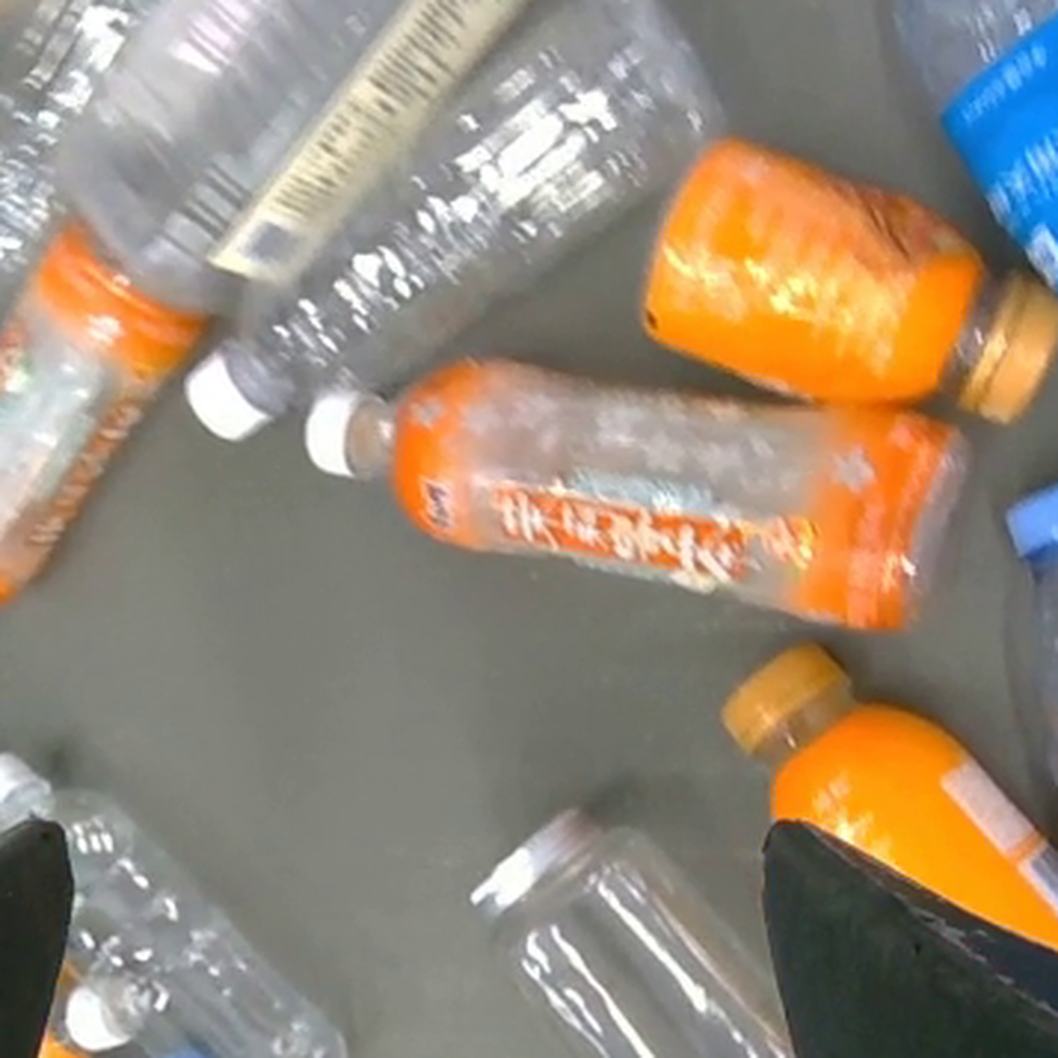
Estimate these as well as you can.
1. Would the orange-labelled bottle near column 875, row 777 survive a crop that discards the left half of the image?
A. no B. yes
B.
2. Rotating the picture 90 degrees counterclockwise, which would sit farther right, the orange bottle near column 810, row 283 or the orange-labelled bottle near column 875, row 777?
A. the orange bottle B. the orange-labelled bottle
B.
